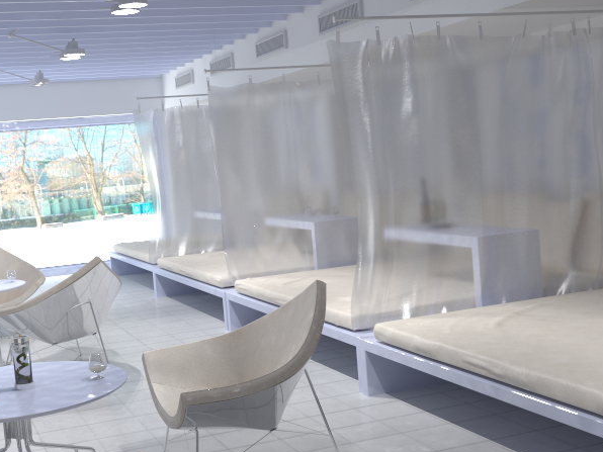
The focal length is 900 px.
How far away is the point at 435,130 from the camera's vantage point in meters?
4.92

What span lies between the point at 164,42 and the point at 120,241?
16.9 ft

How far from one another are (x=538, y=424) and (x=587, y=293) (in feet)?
3.85

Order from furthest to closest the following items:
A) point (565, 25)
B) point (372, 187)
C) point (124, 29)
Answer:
point (124, 29) → point (565, 25) → point (372, 187)

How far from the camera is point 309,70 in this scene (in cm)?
768

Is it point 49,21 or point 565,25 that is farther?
point 49,21

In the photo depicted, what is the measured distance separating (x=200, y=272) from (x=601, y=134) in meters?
3.36

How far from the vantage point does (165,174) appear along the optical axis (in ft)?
29.0

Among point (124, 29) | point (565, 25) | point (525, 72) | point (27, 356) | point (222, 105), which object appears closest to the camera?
point (27, 356)

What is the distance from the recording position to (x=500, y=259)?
515 centimetres

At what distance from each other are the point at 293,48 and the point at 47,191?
6.37 metres

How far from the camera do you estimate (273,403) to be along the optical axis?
3393mm

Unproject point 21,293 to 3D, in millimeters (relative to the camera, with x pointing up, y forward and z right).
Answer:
(-563, 7295, -2320)

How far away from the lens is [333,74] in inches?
183

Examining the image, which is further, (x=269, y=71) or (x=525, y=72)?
(x=269, y=71)

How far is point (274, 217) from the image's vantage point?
6.91 m

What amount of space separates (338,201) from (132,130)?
6.85m

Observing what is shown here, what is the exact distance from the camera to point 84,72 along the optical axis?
34.4 feet

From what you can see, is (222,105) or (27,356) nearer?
(27,356)

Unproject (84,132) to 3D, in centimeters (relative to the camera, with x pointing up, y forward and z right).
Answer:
(137, 1299, -319)

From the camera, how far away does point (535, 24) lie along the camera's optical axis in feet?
19.5

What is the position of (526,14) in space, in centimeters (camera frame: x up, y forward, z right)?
(118, 510, 125)

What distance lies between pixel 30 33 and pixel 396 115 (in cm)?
377
